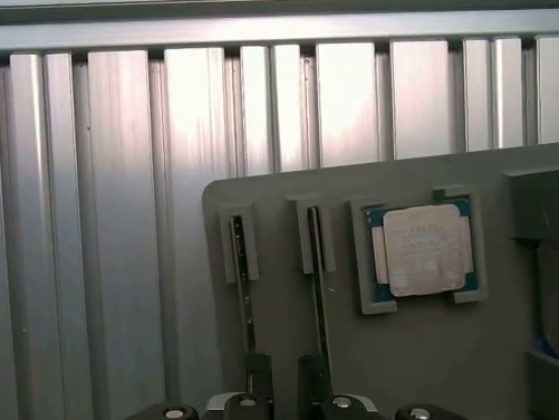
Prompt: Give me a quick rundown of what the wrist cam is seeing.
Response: A dark grey fixture sits on a ribbed, silvery metal surface. It holds a square processor in a corner-bracketed pocket and two thin circuit boards standing on edge in slots. Black gripper parts are visible along the bottom edge.

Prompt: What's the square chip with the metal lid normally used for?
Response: It's a processor, used to run instructions and do the computing in a computer or server.

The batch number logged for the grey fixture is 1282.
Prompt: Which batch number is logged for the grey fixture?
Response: The grey fixture's logged batch number is 1282.

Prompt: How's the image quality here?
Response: Slightly soft, with glare on the metal.

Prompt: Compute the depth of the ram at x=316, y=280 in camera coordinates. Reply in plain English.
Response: The ram at x=316, y=280 is at a depth of 20.7 cm.

